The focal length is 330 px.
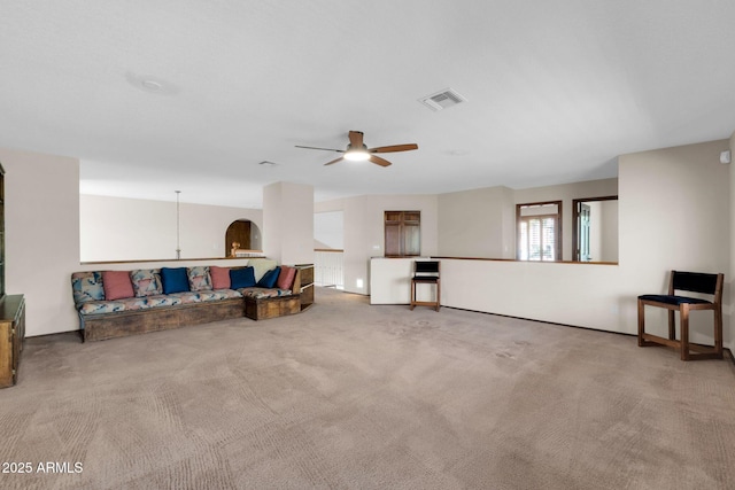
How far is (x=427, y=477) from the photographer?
169cm

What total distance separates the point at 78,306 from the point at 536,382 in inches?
209

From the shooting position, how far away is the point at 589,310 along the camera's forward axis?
4.61 meters

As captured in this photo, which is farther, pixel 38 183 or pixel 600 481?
pixel 38 183

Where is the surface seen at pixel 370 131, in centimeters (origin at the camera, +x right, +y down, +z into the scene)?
(3, -115, 332)

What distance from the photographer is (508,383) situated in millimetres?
2811

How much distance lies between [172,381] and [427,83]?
3.21 meters

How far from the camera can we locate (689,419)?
2.26 m

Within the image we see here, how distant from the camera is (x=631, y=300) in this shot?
14.0ft

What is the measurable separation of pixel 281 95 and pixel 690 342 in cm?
520

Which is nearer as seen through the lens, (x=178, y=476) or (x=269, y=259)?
(x=178, y=476)

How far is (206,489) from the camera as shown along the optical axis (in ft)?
5.29

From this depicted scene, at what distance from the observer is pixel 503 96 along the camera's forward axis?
263 centimetres

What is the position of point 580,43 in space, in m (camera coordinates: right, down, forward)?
(1.24, -1.18, 1.92)

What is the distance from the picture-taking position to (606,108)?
9.36 feet

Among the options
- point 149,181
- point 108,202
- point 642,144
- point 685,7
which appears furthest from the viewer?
point 108,202

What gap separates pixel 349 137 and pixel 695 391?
3678 mm

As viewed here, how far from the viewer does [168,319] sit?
179 inches

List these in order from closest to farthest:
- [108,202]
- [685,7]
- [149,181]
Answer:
[685,7]
[149,181]
[108,202]

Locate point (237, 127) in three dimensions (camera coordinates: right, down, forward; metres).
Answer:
(-1.31, -1.18, 3.31)

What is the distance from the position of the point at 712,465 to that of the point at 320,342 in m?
3.28

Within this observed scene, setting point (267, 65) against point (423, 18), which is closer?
point (423, 18)

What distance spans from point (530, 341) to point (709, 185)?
8.78ft
